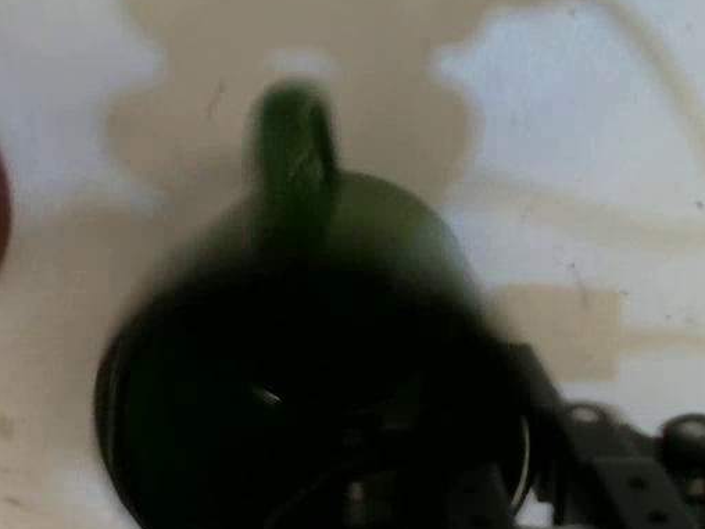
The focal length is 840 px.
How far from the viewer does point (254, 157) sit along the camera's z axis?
23.5 centimetres

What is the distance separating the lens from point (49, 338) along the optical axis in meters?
0.254

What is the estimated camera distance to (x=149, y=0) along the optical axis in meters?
0.228

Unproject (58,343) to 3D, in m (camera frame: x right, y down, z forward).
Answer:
(-0.089, 0.024, 0.254)

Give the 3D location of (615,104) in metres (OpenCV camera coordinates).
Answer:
(0.072, -0.044, 0.233)

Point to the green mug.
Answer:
[301, 333]

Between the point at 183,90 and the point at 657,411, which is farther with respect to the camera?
the point at 657,411

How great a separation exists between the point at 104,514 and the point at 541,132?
178 mm

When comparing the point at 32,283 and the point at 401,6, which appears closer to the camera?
the point at 401,6

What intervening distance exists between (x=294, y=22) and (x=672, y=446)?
5.83 inches

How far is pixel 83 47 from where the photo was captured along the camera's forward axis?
0.232 meters

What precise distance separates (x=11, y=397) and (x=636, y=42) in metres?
0.209

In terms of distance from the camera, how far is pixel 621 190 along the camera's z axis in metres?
0.239

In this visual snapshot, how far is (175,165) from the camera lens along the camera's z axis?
240 millimetres

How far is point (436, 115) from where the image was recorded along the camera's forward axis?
23.5 cm

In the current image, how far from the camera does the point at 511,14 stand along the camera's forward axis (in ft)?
0.747

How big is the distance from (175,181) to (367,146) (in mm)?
56
